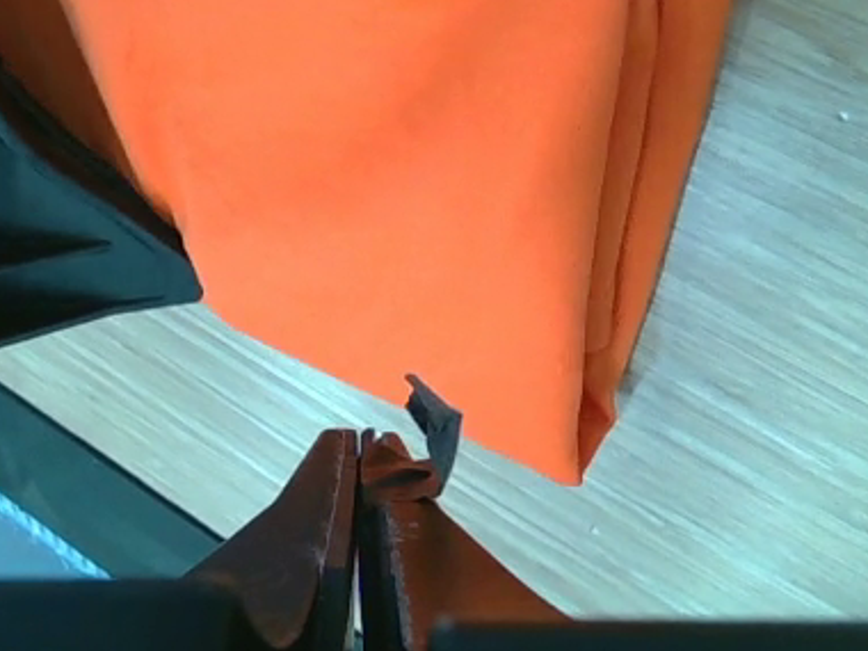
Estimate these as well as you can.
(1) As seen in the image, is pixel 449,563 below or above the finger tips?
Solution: In the image, pixel 449,563 is below the finger tips.
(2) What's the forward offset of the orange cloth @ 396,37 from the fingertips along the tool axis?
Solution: Around 0.089 metres forward.
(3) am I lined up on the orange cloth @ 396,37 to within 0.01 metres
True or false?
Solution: False.
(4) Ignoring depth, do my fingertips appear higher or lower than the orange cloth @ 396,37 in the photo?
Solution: In the photo, the fingertips appear lower than the orange cloth @ 396,37.
